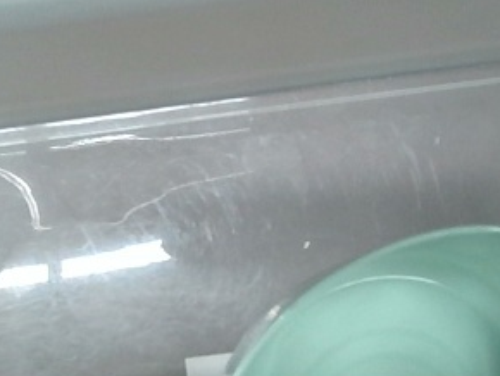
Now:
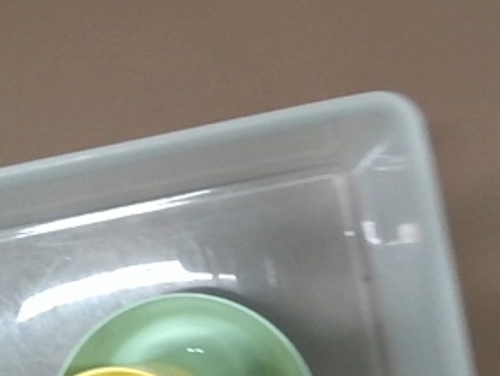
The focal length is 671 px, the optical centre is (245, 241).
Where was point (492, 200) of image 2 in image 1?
out of view
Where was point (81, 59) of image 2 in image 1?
out of view
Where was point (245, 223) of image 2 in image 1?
[484, 125]
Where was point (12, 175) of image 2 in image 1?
out of view
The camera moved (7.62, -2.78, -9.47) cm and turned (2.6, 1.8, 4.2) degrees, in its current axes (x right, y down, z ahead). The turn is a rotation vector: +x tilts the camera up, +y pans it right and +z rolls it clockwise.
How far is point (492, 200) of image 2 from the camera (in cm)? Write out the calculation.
In image 1: out of view, so can't triangulate
Depth ≈ 34.1 cm
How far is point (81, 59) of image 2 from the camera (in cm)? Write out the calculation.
In image 1: out of view, so can't triangulate
Depth ≈ 34.6 cm
